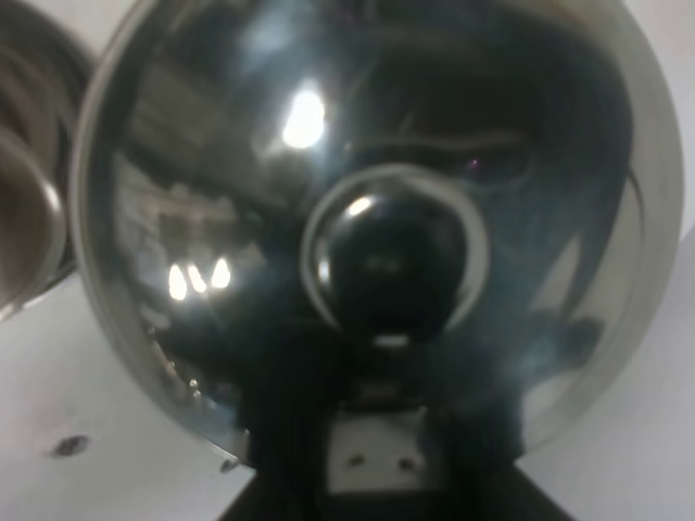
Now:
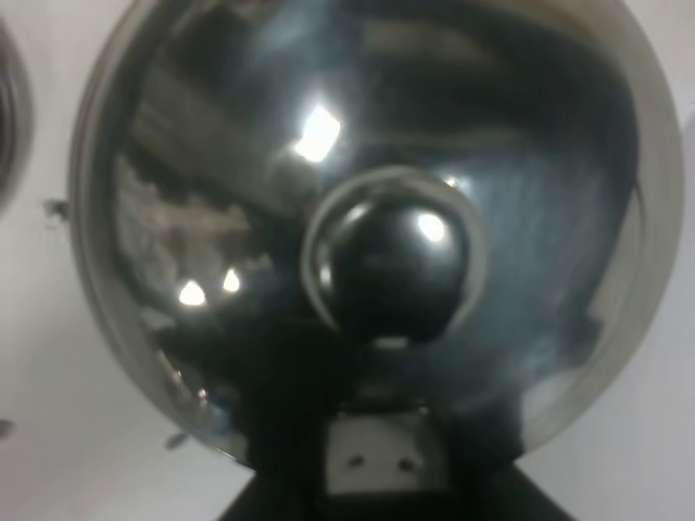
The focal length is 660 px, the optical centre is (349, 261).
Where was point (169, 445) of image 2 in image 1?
[222, 469]
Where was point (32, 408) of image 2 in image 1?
[106, 427]
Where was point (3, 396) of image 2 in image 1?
[82, 415]
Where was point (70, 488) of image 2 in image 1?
[133, 507]
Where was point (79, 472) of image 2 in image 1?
[143, 492]
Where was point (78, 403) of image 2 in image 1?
[147, 424]
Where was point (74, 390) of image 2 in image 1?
[144, 412]
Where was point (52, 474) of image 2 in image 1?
[119, 492]
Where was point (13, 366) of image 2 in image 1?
[93, 387]
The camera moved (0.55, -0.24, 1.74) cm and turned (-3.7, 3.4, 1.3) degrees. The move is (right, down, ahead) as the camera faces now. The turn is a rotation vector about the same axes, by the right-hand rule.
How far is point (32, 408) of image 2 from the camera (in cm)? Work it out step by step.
In image 1: (106, 427)
Lens distortion: small
Corrected for the turn = (106, 427) rotated by (3.7, -3.4, -1.3) degrees = (68, 392)
Disparity in x = 68 − 32 = 36 px
Pixels from centre = 68 − 349 = -281 px
Depth = (focal length × move right − pixels from centre × move ahead) ÷ disparity = (660 × 0.55 − (-281) × 1.74) ÷ 36 = (363 − (-488.94)) ÷ 36 = 851.94 ÷ 36 = 23.7 cm
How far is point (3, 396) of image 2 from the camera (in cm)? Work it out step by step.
In image 1: (82, 415)
Lens distortion: small
Corrected for the turn = (82, 415) rotated by (3.7, -3.4, -1.3) degrees = (42, 381)
Disparity in x = 42 − 3 = 39 px
Pixels from centre = 42 − 349 = -307 px
Depth = (focal length × move right − pixels from centre × move ahead) ÷ disparity = (660 × 0.55 − (-307) × 1.74) ÷ 39 = (363 − (-534.18)) ÷ 39 = 897.18 ÷ 39 = 23.0 cm
